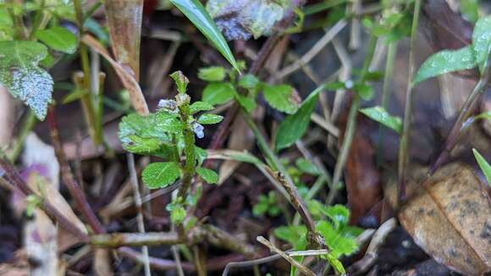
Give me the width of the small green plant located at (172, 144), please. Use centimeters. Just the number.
3.5
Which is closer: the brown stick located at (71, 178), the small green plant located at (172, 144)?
small green plant
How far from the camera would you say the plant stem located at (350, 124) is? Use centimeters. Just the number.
35.1
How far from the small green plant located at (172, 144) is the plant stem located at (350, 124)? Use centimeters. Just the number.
10.0
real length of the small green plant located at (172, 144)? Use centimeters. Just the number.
5.0
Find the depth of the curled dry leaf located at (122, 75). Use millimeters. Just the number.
324
